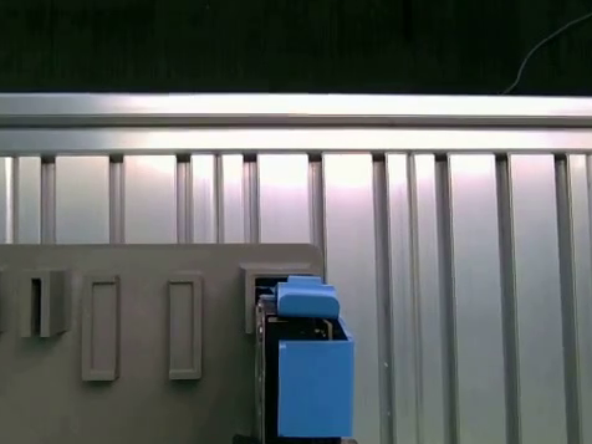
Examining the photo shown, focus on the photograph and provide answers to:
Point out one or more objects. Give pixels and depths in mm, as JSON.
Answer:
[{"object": "disk", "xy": [312, 379], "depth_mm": 126}]

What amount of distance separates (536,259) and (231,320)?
0.20m

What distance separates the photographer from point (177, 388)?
272 millimetres

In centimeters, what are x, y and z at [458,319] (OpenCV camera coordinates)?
(10.0, 6.0, 30.8)

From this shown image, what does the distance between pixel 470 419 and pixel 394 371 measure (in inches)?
2.25

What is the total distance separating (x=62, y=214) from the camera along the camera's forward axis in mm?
280

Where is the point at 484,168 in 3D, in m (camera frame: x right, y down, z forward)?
(0.119, -0.034, 0.318)

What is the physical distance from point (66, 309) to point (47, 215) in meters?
0.06

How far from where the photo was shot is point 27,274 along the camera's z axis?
256mm

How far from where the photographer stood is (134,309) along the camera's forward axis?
0.27m

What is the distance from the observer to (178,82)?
1128 millimetres

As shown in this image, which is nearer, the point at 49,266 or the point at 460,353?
the point at 49,266

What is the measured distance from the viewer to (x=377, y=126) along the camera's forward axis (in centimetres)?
31.2

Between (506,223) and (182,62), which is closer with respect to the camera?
(506,223)

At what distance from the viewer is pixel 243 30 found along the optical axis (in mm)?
1161

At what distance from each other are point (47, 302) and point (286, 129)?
16.8cm

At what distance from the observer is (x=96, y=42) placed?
43.71 inches
